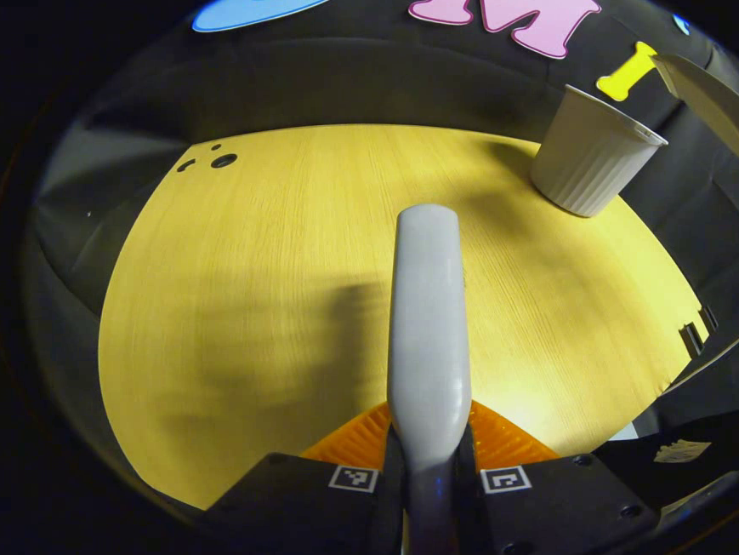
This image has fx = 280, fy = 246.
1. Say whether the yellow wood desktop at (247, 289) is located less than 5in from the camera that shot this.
nope
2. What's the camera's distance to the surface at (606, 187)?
9.7in
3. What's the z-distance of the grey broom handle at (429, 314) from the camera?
4.5in
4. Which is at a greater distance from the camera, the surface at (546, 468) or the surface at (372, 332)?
the surface at (372, 332)
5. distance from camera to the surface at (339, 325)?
8.3in
